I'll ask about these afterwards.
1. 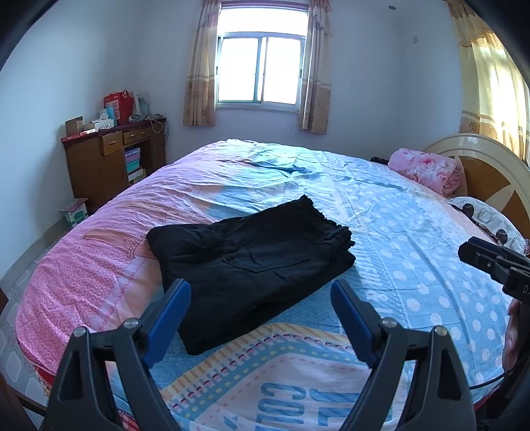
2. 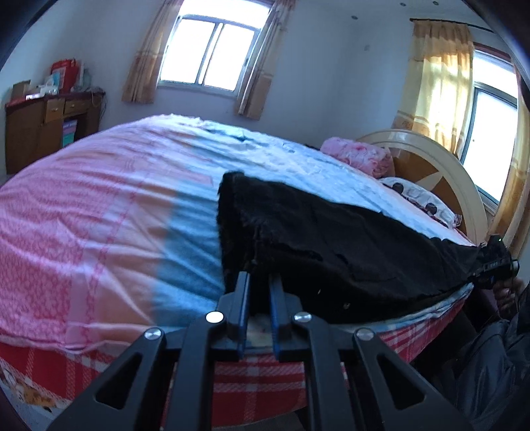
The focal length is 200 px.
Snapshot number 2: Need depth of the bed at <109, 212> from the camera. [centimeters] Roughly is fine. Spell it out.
fifteen centimetres
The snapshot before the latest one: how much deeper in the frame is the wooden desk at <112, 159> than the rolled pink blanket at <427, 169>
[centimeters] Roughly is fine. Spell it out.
thirty-two centimetres
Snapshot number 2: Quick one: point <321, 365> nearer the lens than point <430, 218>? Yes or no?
yes
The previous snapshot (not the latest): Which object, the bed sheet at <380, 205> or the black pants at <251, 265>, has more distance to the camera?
the bed sheet
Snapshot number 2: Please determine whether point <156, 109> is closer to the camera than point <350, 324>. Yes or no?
no
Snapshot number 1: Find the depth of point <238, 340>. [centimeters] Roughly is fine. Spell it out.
twenty centimetres
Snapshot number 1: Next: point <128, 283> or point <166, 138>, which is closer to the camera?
point <128, 283>
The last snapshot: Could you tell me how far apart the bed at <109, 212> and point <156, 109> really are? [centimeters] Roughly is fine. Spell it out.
two hundred nineteen centimetres
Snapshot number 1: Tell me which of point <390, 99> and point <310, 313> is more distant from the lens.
point <390, 99>
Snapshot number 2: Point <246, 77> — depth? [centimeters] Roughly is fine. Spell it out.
one hundred seventy-two centimetres
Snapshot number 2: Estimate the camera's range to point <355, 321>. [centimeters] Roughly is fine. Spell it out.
fourteen centimetres
